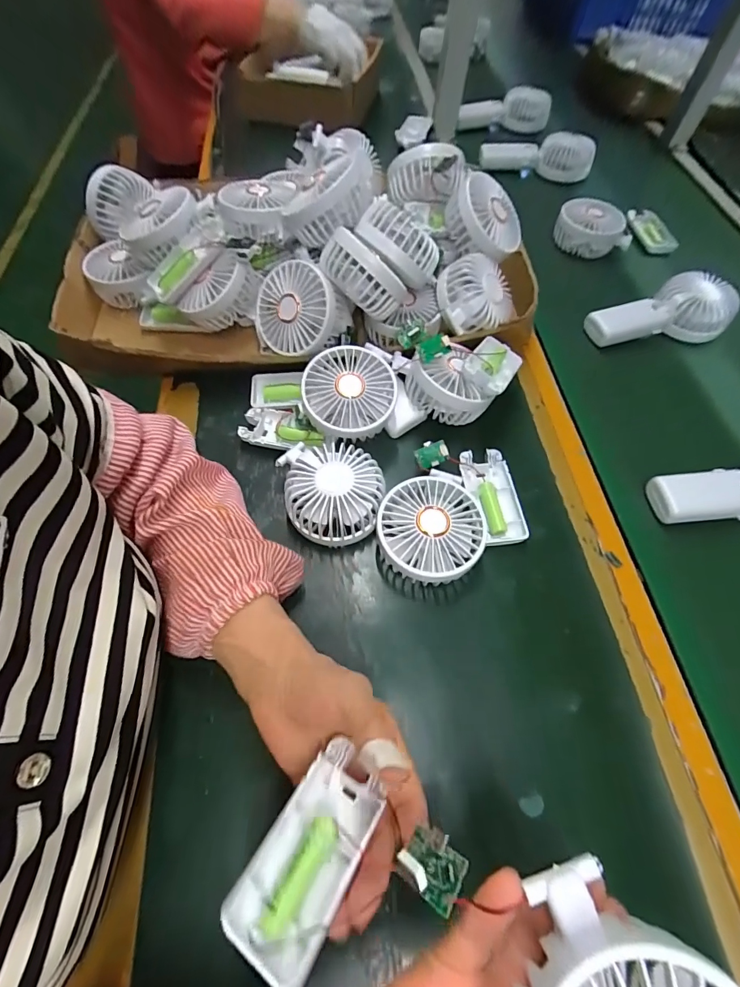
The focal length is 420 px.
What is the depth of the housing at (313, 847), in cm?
20.9
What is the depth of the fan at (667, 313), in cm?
50.0
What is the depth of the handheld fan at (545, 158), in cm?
67.3
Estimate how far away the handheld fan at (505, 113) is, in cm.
74.2
